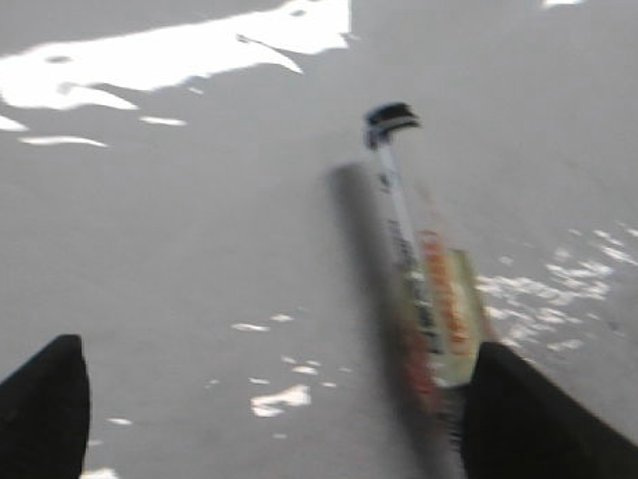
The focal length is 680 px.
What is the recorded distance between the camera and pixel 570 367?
23.1 cm

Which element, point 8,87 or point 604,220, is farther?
point 604,220

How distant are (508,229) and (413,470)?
3.33 inches

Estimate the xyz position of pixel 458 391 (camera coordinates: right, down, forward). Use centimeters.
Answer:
(3.6, 3.9, 18.2)

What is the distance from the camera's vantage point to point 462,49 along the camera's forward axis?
244mm

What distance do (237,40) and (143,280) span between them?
0.080 meters

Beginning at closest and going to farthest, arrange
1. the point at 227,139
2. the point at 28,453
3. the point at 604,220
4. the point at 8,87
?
the point at 28,453, the point at 8,87, the point at 227,139, the point at 604,220

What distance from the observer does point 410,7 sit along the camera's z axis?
23.8cm

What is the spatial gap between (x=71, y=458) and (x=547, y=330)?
16.9cm

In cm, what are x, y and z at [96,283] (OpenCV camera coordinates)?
(-5.8, 1.1, 17.7)

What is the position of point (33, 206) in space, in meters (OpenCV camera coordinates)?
(-0.074, -0.008, 0.174)

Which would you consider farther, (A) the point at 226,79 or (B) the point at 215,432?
(A) the point at 226,79

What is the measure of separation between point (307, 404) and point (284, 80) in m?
0.098

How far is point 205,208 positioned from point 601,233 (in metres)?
0.144

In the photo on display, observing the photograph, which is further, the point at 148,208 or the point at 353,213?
the point at 353,213

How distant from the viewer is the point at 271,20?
21.4 centimetres

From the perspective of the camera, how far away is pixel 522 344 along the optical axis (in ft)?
0.738

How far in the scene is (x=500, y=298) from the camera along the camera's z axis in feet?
0.741

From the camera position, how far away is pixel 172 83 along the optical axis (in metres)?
0.196

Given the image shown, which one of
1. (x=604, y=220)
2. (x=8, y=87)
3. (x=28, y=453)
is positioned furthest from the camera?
(x=604, y=220)

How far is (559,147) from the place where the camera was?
0.251m

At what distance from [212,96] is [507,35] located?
119 millimetres

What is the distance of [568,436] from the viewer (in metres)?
0.087
